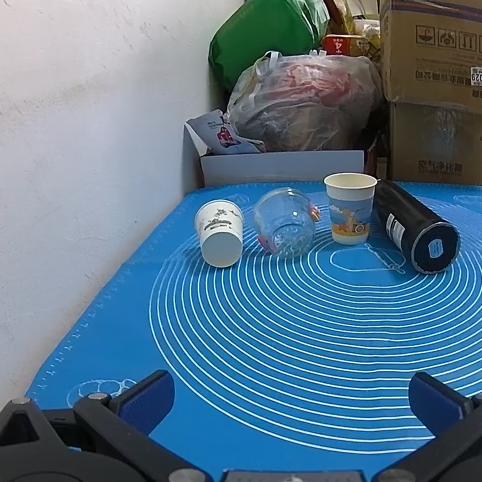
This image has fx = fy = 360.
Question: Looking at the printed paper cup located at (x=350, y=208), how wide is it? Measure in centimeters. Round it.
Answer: About 6 cm.

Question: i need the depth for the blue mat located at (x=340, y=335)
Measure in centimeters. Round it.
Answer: 33 cm or so.

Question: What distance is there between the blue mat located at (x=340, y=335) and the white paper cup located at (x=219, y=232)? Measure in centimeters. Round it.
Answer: Approximately 19 cm.

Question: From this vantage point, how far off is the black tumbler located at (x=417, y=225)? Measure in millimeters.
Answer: Maybe 383 mm.

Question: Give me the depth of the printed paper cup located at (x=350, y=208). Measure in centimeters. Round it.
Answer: It's about 44 cm away.

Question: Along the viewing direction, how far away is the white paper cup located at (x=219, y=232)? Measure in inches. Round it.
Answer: Depth: 16 in.

